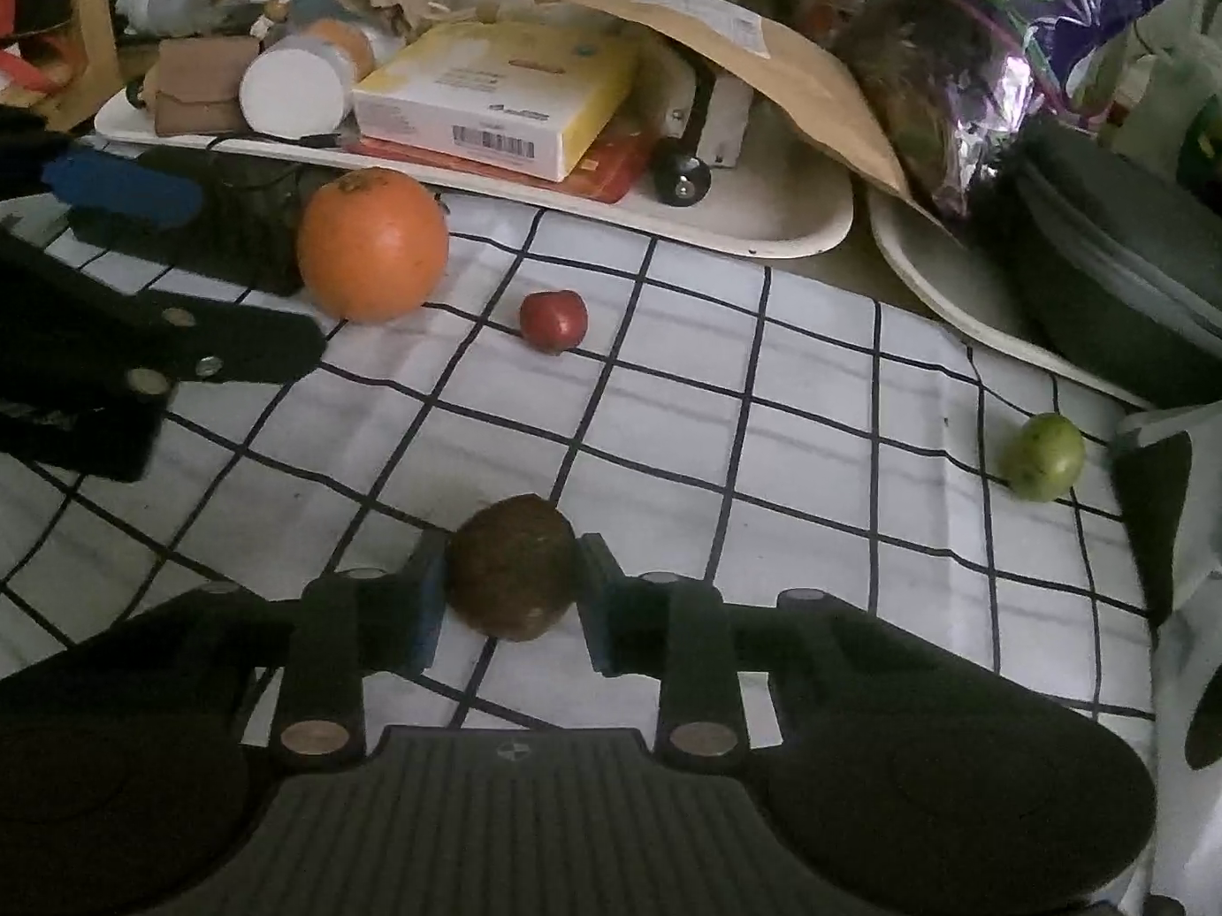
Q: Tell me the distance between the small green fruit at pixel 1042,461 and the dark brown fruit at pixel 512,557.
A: The dark brown fruit at pixel 512,557 lies at a distance from the small green fruit at pixel 1042,461 of about 7in.
